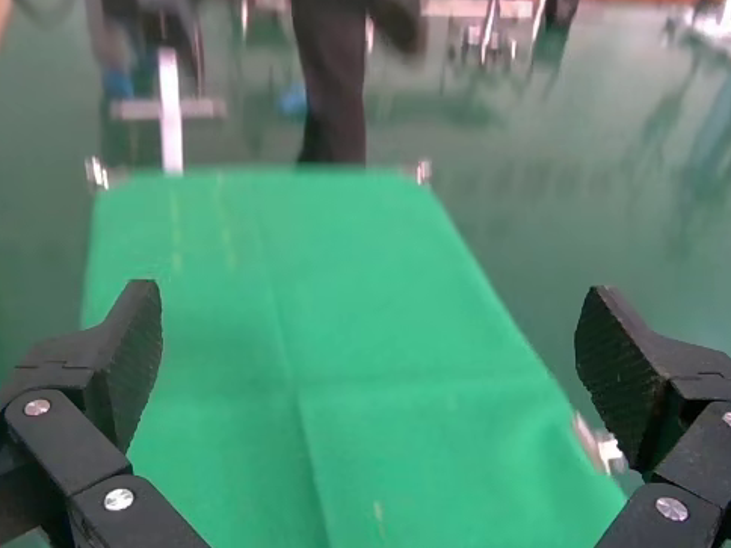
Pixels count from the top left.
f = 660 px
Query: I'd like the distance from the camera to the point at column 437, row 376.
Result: approx. 86.3 cm
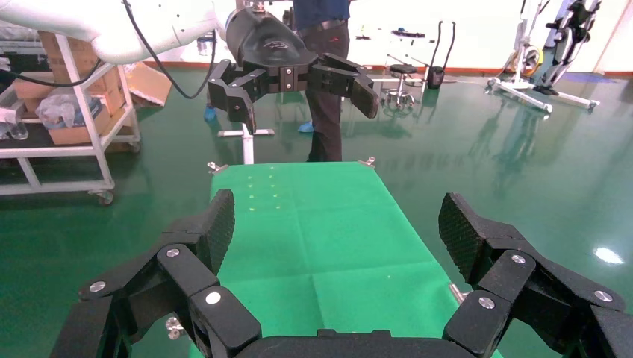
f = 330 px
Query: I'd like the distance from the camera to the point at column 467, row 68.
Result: approx. 444.6 cm
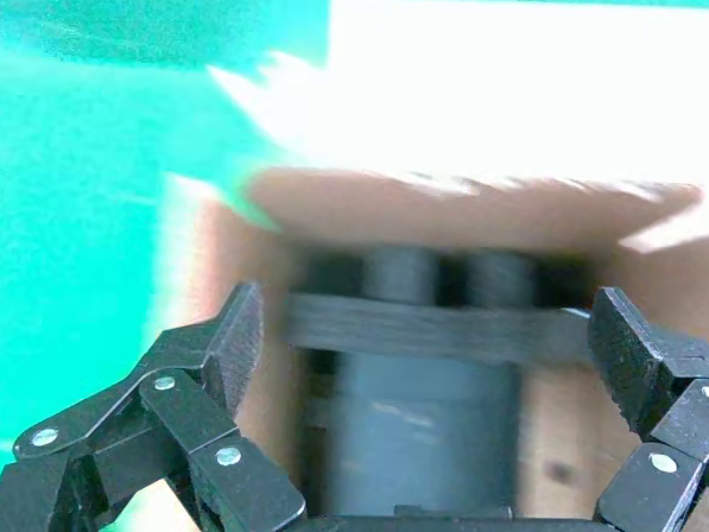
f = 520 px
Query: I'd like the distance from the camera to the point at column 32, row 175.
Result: approx. 48.4 cm
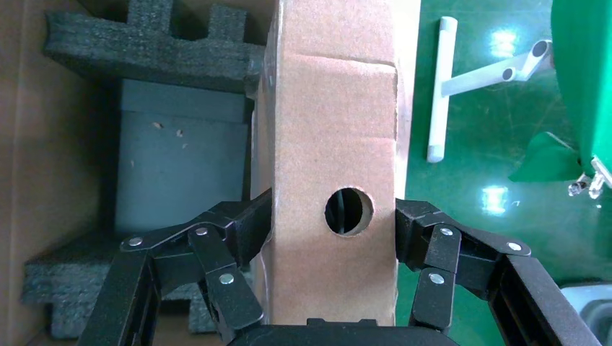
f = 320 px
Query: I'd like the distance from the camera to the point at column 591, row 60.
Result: approx. 55.4 cm
